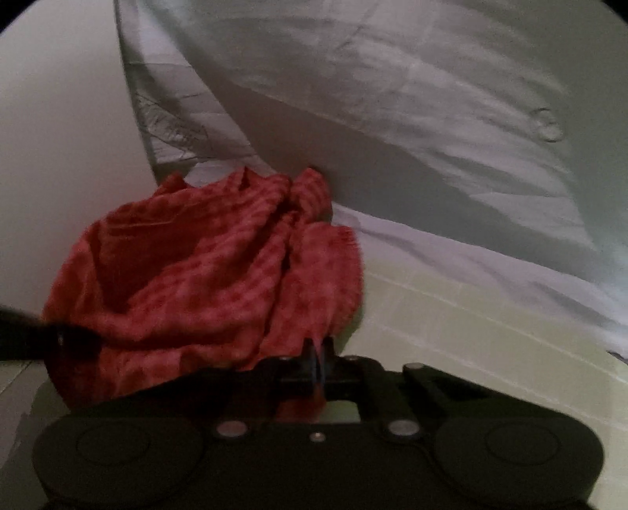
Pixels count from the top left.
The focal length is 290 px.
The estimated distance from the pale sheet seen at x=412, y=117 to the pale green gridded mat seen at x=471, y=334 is 16.8 cm.
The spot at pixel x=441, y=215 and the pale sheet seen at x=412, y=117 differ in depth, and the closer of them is the pale sheet seen at x=412, y=117.
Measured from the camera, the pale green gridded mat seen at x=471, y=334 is 19.6 cm away.
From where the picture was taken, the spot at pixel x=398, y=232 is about 25.9 cm away.
